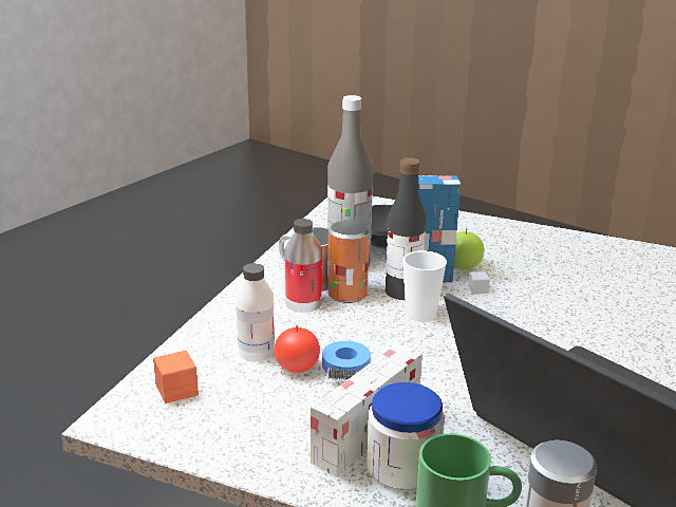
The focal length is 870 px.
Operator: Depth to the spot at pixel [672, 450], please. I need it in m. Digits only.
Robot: 0.87
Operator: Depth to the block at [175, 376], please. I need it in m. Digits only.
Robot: 1.15
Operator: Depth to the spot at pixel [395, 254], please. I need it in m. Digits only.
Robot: 1.39
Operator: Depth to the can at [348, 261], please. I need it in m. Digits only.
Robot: 1.38
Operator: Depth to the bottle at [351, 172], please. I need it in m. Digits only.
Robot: 1.43
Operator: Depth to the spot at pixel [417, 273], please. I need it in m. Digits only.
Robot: 1.32
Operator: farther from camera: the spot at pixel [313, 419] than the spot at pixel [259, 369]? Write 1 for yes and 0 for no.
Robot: 0
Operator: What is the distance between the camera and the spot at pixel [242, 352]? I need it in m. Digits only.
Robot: 1.26
